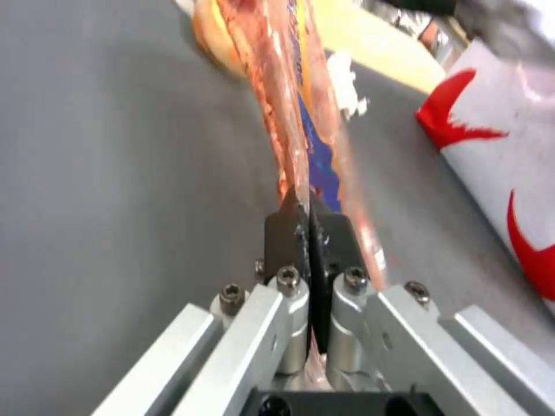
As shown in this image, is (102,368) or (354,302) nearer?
(354,302)

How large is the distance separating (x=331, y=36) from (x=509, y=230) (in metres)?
0.332

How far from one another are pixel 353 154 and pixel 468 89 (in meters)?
0.212

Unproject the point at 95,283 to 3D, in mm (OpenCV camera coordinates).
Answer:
(-88, 29, 135)

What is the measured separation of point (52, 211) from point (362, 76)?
1.358 feet

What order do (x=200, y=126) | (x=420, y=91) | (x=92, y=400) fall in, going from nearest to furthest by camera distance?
(x=92, y=400), (x=200, y=126), (x=420, y=91)

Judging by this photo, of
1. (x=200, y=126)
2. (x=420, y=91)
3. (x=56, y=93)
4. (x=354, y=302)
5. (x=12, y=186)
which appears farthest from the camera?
(x=420, y=91)

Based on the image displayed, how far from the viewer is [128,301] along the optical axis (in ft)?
0.451

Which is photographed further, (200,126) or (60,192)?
(200,126)

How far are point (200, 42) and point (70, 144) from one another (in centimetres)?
14.0

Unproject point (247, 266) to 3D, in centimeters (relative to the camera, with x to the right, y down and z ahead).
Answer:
(-1.9, 2.8, 17.7)

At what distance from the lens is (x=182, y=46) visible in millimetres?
265

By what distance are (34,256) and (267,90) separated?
0.126m

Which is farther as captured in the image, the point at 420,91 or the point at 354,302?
the point at 420,91

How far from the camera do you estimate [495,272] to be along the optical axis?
315 mm

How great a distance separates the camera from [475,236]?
1.103ft

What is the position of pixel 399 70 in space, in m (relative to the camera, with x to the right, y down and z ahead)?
(0.244, -0.203, 0.561)

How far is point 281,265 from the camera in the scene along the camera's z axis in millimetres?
106

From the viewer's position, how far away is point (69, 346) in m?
0.119

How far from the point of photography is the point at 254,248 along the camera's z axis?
18.7 centimetres

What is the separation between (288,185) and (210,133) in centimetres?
10.9

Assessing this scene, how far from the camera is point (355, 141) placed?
12.47 inches

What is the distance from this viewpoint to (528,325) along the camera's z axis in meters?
0.289
